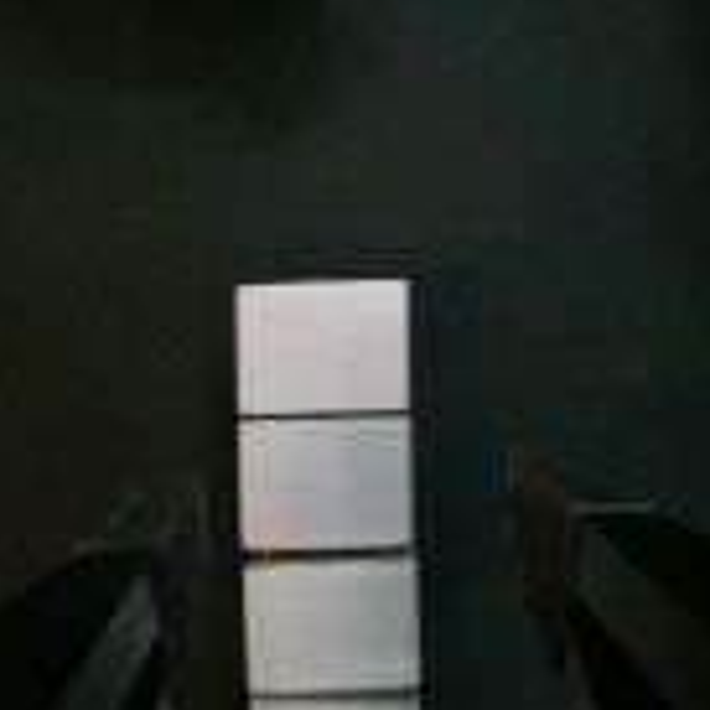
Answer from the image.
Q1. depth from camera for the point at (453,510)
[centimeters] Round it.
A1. Around 20 cm

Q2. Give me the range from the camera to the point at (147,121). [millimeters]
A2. Around 206 mm

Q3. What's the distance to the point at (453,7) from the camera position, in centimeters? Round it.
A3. Around 21 cm

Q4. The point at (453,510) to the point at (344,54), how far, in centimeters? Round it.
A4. Around 9 cm

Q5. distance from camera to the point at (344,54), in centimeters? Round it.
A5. Around 21 cm

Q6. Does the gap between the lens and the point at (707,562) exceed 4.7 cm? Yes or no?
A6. Yes

